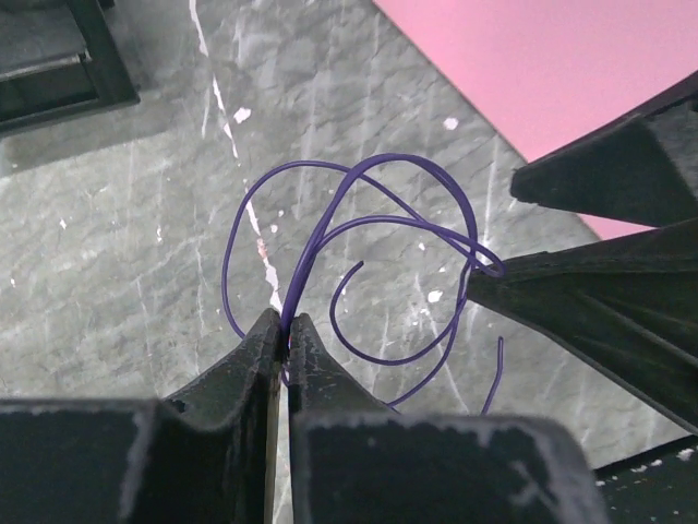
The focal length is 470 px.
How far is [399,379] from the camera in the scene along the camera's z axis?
268 millimetres

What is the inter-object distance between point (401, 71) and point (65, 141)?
0.577 feet

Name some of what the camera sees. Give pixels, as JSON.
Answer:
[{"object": "thin purple cable", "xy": [348, 277]}]

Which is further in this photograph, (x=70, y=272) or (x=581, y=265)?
(x=70, y=272)

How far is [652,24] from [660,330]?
0.228m

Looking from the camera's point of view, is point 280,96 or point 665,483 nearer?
point 280,96

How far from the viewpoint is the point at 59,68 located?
0.585 feet

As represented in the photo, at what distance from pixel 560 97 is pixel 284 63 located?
0.507ft

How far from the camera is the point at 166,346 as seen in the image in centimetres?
23.9

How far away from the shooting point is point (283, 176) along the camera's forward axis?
24.5 centimetres

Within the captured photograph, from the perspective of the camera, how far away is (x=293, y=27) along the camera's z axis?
0.240 metres

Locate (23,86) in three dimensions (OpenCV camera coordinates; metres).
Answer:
(-0.131, -0.071, 0.178)

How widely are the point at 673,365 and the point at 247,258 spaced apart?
0.181m

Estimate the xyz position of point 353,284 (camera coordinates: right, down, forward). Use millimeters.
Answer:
(2, 12, 258)

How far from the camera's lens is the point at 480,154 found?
0.267m

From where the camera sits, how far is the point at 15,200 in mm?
218

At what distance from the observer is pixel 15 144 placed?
0.216 m
